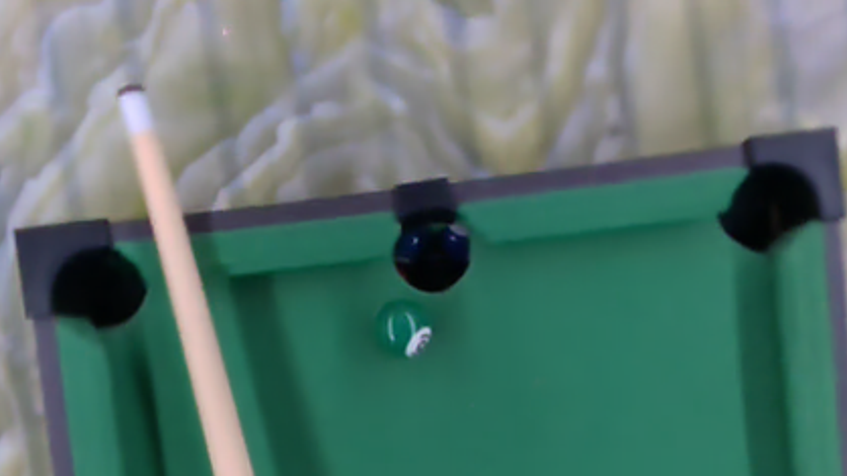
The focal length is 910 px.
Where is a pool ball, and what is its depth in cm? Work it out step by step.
Position in the image: (406, 333)
Endpoints: (389, 302), (413, 355)
Apparent size = √((413 - 389)² + (355 - 302)²) = 58 px
Real size ≈ 2.5 cm
Depth = focal length × real size / apparent size = 910 × 2.5 / 58 = 39.2 cm
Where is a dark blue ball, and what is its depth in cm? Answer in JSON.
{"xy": [432, 250], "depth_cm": 39.9}
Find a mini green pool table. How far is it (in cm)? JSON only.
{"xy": [608, 438], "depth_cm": 40.7}
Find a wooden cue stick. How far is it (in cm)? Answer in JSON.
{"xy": [199, 361], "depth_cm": 37.3}
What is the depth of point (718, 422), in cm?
40.6
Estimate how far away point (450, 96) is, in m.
0.452
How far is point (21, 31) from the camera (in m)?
0.450
